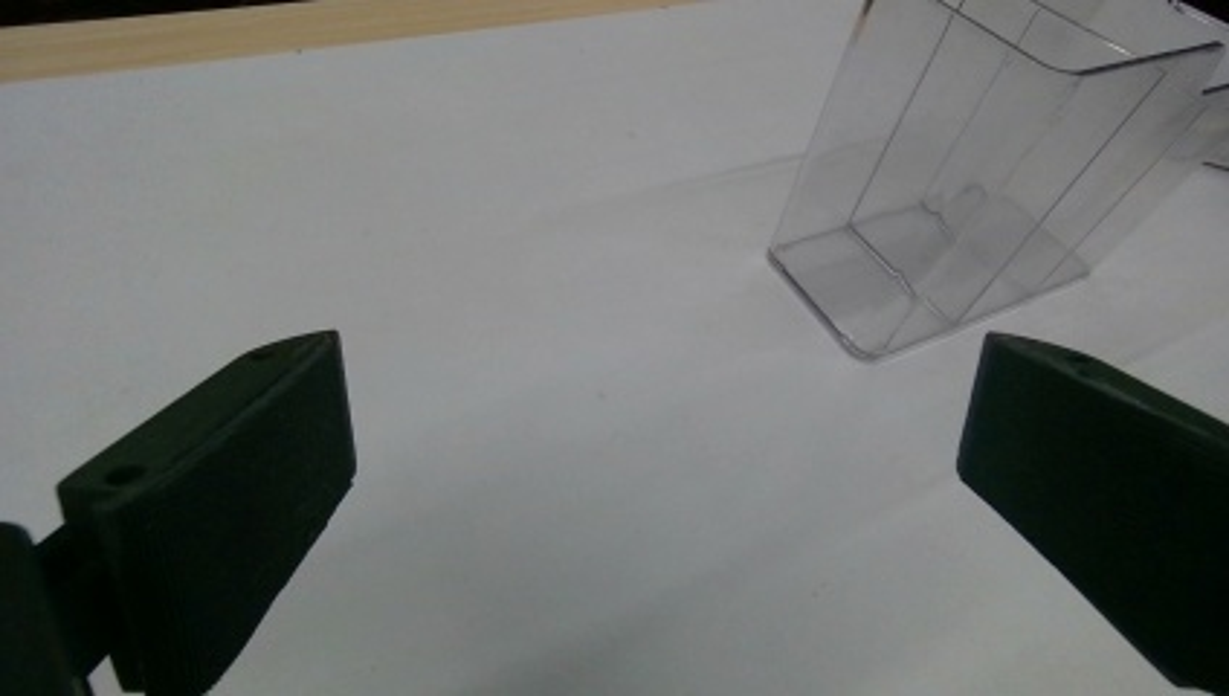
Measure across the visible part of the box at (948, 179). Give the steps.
Physical size ≈ 12.6 cm
Endpoints: (795, 179), (1178, 179)
Size in the image = 1178 - 795 = 383 px
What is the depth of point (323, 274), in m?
0.21
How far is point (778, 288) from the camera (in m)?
0.23
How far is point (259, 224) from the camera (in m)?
0.22
